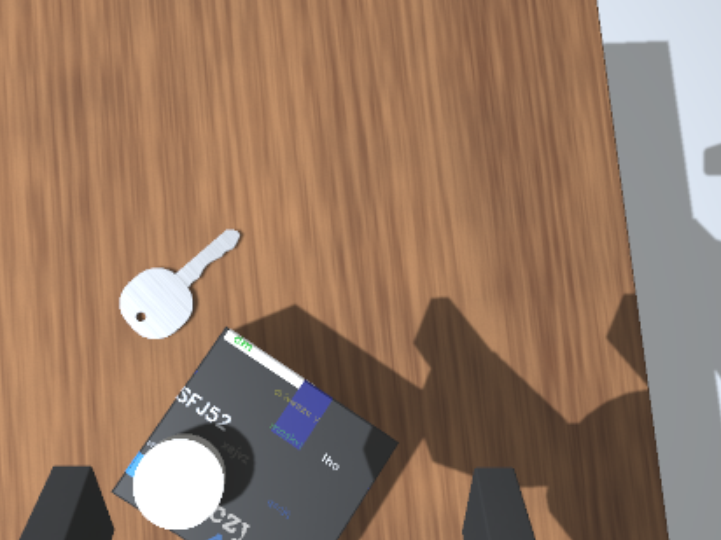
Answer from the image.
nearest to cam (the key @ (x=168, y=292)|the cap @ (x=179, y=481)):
cap
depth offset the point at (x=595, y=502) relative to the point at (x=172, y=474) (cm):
8
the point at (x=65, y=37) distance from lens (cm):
29
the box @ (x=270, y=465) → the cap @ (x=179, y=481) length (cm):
3
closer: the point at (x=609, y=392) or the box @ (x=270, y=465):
box @ (x=270, y=465)
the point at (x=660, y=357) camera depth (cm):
103
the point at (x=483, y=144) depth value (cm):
31
